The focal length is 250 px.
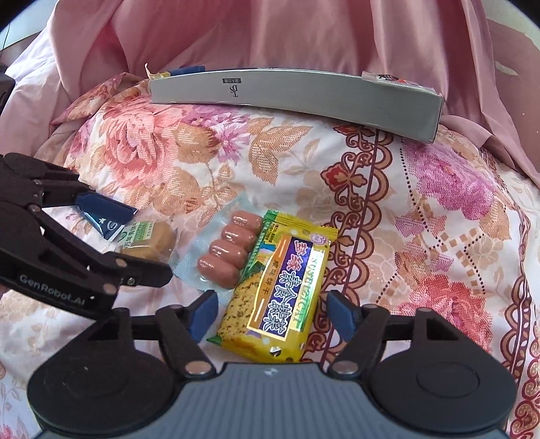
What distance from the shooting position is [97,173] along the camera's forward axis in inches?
10.62

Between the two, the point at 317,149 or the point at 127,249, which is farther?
the point at 317,149

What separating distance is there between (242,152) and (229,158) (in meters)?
0.016

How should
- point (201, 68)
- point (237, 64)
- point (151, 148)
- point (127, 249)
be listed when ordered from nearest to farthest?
point (127, 249)
point (151, 148)
point (201, 68)
point (237, 64)

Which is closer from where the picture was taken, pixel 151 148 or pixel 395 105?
pixel 395 105

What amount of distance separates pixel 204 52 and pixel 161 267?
509mm

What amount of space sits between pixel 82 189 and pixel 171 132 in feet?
0.374

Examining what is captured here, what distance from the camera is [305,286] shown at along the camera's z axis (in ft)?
0.507

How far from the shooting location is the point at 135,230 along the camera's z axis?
177 mm

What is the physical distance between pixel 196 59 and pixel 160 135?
320 mm

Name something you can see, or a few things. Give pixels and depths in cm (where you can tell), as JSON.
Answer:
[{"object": "green label", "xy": [149, 241], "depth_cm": 16.9}, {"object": "grey box", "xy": [297, 98], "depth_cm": 18.3}, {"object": "blue-and-white packet", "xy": [105, 218]}, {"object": "yellow cracker packet", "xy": [277, 294], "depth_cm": 15.0}]

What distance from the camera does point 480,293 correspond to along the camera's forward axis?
13.9cm

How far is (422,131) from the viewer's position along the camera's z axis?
141 millimetres

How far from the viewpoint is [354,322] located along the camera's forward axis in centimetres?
9.3

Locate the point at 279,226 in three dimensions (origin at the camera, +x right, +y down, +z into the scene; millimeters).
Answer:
(5, -6, 179)

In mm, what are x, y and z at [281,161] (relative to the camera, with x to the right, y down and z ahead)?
(8, -59, 195)

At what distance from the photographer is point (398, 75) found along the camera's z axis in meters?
0.305

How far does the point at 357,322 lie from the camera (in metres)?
0.092
